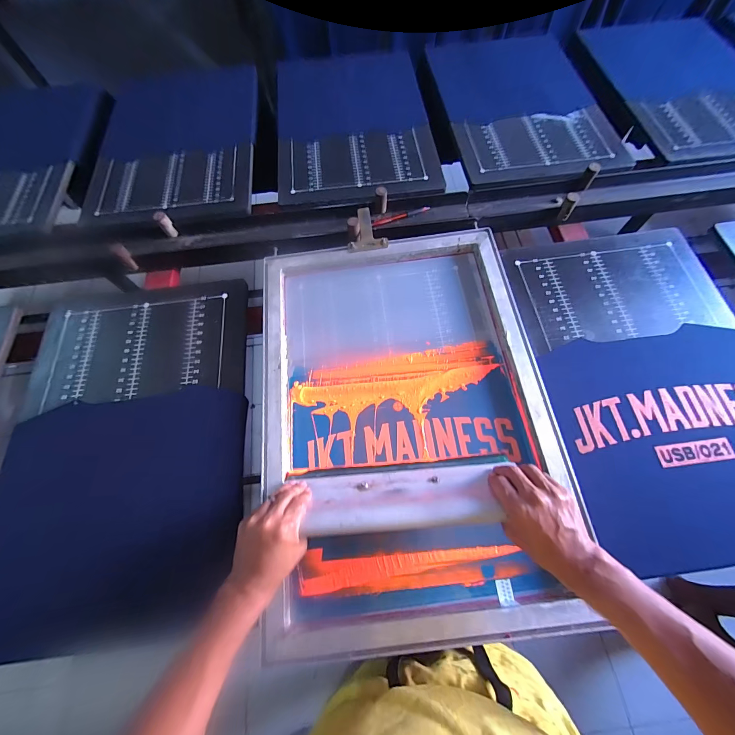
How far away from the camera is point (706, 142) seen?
0.742 meters

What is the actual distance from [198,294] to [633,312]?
847 millimetres

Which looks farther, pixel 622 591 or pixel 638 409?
pixel 638 409

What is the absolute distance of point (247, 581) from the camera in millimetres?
356

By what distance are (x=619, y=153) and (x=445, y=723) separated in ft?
3.572

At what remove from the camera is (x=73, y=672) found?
1.080 meters

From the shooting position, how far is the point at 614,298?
606 millimetres

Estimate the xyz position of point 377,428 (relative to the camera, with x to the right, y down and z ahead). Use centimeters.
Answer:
(1.7, 10.3, 52.8)

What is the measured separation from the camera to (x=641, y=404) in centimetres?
53.0

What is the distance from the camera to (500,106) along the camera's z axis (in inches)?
32.68

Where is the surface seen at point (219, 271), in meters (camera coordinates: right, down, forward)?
(-0.314, -0.205, 0.670)

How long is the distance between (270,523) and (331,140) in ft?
2.876

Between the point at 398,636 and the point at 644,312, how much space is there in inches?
26.91

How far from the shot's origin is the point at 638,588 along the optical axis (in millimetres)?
319

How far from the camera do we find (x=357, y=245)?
0.637 metres

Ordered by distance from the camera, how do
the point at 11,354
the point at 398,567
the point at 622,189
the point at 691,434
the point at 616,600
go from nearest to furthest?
the point at 616,600, the point at 398,567, the point at 691,434, the point at 11,354, the point at 622,189

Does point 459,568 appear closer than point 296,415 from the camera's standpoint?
Yes

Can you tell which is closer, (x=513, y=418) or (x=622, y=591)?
(x=622, y=591)

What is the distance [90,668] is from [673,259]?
2.067 metres

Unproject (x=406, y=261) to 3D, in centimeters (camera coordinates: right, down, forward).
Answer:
(7.9, -21.7, 64.4)

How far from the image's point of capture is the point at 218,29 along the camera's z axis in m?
1.417

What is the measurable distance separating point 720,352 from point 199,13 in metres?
2.239

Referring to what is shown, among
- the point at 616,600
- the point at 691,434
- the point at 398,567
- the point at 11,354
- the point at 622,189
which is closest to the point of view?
the point at 616,600
